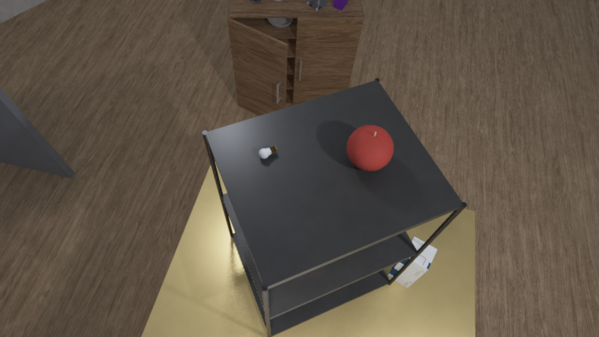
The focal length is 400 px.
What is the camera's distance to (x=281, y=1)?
2.09 m

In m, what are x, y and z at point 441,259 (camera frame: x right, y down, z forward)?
(0.436, 0.278, 1.223)

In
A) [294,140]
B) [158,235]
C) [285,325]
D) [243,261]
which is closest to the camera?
[294,140]

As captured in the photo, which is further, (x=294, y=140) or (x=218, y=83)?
(x=218, y=83)

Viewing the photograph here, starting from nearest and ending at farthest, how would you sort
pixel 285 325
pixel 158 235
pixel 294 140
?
1. pixel 294 140
2. pixel 285 325
3. pixel 158 235

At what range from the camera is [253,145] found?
29.50 inches

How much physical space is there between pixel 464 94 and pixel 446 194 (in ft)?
7.41

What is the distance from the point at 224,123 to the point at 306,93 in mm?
550

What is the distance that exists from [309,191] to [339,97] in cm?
22.7

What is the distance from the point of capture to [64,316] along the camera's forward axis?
1885mm

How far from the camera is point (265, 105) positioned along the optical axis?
2.41m

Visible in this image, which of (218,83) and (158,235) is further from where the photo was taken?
(218,83)

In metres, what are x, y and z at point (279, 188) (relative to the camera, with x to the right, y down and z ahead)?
(-0.035, 0.036, 0.705)

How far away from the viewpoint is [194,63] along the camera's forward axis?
9.006 ft

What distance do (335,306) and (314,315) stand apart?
0.216 ft

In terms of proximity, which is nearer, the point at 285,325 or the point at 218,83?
the point at 285,325

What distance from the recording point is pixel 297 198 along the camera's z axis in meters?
0.70

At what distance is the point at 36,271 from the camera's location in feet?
6.51

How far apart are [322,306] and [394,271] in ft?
0.74

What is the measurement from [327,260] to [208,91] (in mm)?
2184

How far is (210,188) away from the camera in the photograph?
1.30 metres

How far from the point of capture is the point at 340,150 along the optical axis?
75.3 cm

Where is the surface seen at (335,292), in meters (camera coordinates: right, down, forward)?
(0.102, 0.354, 1.139)
